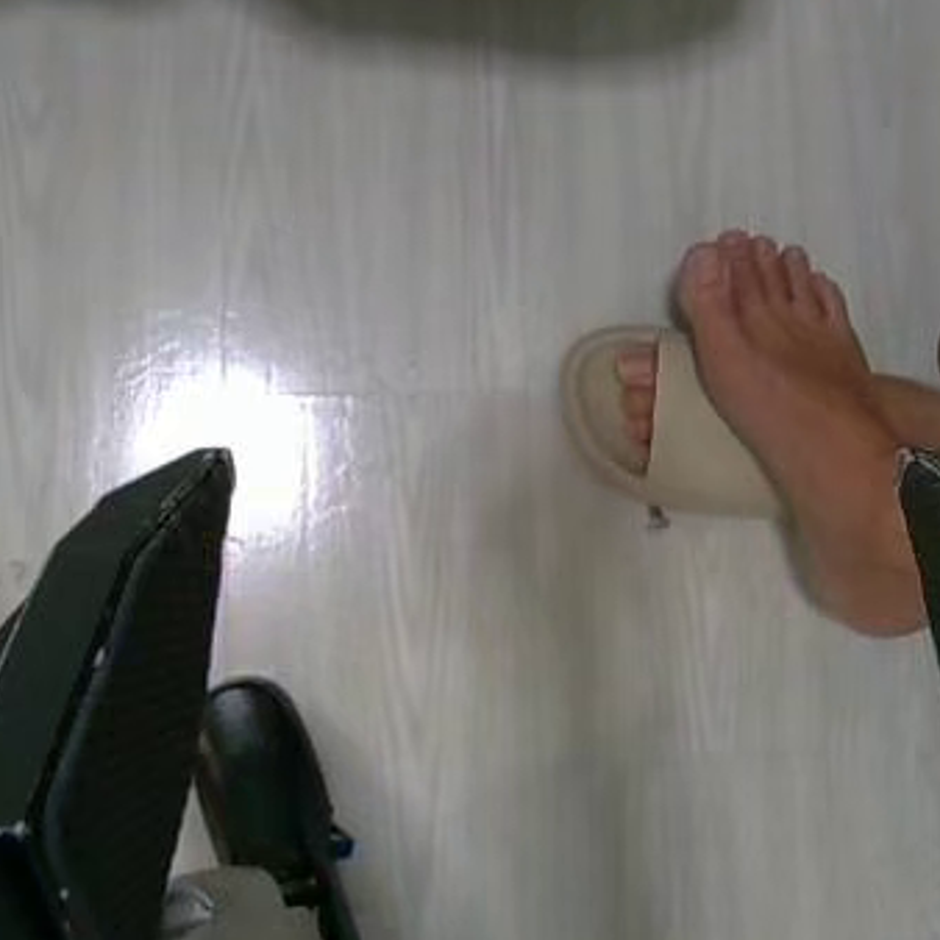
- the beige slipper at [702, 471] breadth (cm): 7.7
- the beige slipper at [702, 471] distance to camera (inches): 24.9
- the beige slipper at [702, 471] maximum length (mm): 118
